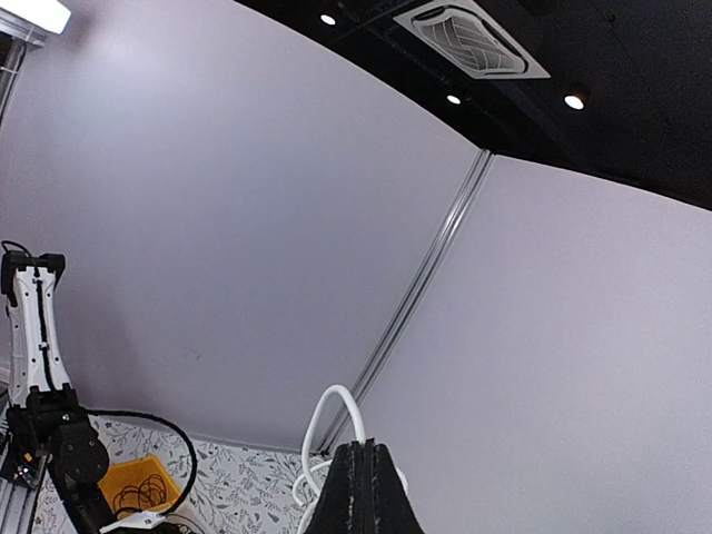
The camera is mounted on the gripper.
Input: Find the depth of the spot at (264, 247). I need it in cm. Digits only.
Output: 78.6
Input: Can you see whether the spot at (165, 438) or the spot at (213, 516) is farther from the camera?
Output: spot at (165, 438)
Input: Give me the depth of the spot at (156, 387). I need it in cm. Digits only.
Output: 79.7
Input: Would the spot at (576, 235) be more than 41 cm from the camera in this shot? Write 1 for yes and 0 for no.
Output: 1
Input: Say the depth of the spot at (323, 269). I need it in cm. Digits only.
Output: 85.3
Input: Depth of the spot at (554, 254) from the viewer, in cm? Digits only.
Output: 65.1
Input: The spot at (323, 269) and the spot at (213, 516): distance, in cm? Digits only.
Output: 59.9
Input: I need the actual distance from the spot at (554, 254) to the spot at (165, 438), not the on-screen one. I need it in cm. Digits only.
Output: 94.3
